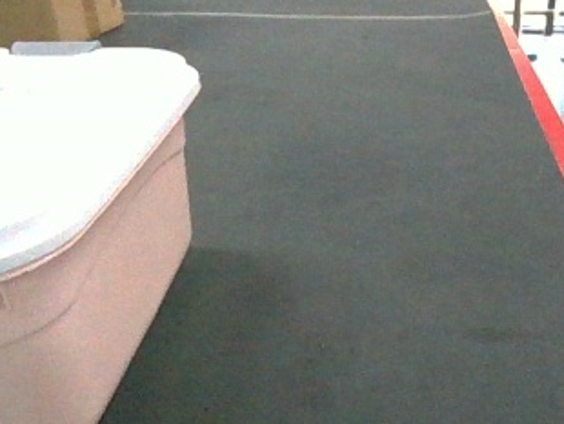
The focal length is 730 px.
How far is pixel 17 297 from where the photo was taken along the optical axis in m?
0.338

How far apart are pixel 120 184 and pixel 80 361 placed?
9.5 cm

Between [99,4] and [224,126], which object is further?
[99,4]

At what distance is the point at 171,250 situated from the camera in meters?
0.561

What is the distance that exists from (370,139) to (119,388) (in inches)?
19.68

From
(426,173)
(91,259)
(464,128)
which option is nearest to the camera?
(91,259)

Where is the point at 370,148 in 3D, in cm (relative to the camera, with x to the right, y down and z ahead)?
(10.2, -7.2, 84.8)

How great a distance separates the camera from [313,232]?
661mm

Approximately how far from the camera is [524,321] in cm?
50.1

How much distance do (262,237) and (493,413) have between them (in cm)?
29.8

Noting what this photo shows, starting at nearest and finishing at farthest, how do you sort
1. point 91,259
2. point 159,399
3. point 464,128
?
point 91,259, point 159,399, point 464,128

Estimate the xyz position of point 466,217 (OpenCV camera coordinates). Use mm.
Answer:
(171, 5, 669)

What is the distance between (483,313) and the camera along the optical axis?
51.6 centimetres

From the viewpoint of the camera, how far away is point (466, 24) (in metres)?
1.457

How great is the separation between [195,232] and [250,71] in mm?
549

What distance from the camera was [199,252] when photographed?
25.15 inches

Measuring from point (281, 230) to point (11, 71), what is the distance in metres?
0.244

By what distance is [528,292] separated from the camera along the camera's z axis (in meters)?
0.538

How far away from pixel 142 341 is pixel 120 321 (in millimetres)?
73

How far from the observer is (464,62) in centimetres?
118.0

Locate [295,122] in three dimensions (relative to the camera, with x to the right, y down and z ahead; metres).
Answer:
(0.019, -0.110, 0.943)

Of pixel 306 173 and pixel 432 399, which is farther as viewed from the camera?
pixel 306 173
